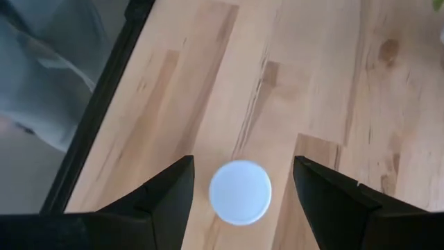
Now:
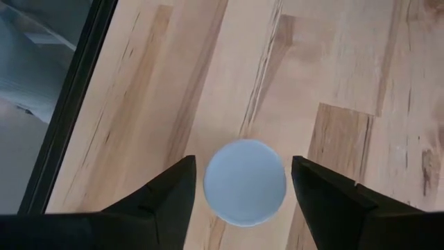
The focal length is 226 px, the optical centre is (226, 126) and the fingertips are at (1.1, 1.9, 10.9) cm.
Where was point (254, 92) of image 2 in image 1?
[244, 123]
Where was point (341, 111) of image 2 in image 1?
[316, 140]
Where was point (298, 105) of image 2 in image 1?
[281, 135]
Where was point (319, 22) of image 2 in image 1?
[298, 68]
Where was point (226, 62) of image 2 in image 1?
[222, 98]
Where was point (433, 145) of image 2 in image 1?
[389, 169]
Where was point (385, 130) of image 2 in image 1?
[351, 158]
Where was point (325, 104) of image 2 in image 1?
[302, 134]
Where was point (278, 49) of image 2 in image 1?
[265, 89]
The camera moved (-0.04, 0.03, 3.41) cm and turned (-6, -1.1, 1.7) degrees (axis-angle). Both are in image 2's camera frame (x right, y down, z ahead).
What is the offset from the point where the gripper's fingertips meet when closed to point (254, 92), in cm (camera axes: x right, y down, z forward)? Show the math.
Same point in image 1: (244, 123)
Lens distortion: small
Corrected for the turn = (244, 123) rotated by (6, 1.1, -1.7) degrees = (248, 99)
Parallax in y = 99 - 92 = 7 px, too small to triangulate
Depth ≈ 16.3 cm
Right of the camera = (x - centre x) * depth / focal length = (254 - 226) * 16.3 / 226 = 2.0 cm
Down from the camera = (y - centre y) * depth / focal length = (92 - 126) * 16.3 / 226 = -2.5 cm
Offset = (right, down, depth) - fingertips = (2.0, -2.5, 16.3) - (1.1, 1.9, 10.9) = (0.9, -4.4, 5.4) cm
Is that point where the fingertips would close? no
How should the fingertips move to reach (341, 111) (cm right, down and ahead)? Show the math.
Same point in image 1: (316, 140)
Lens distortion: small
Corrected for the turn = (316, 140) rotated by (6, 1.1, -1.7) degrees = (321, 114)
Parallax in x = 321 - 341 = -20 px
Pixels from centre = 321 - 226 = 95 px
Depth = (focal length * move right - pixels from centre * move ahead) / parallax = (226 * (-0.04) - 95 * 3.41) / (-20) = (-9.04 - 323.95) / (-20) = -332.99 / (-20) = 16.6 cm
Right of the camera = (x - centre x) * depth / focal length = (341 - 226) * 16.6 / 226 = 8.4 cm
Down from the camera = (y - centre y) * depth / focal length = (111 - 126) * 16.6 / 226 = -1.1 cm
Offset = (right, down, depth) - fingertips = (8.4, -1.1, 16.6) - (1.1, 1.9, 10.9) = (7.3, -3.0, 5.7) cm
Is that point where the fingertips would close? no
